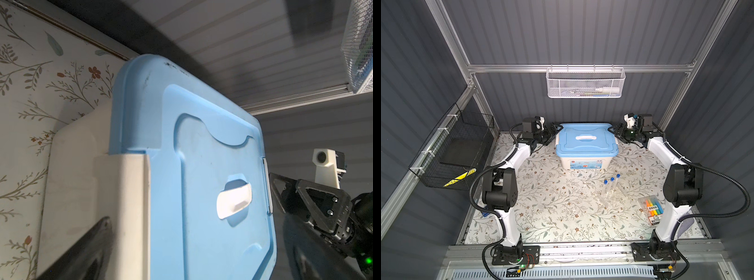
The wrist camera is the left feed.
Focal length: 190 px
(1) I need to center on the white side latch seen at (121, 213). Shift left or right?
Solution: left
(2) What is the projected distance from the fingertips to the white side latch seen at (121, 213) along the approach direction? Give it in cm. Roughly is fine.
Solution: 1 cm
